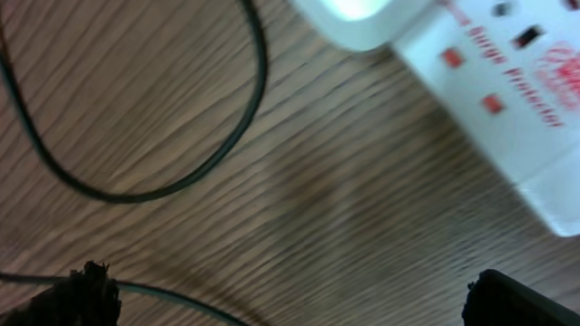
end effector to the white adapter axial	5.9 centimetres
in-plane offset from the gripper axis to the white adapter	Right by 7.8 centimetres; up by 5.4 centimetres
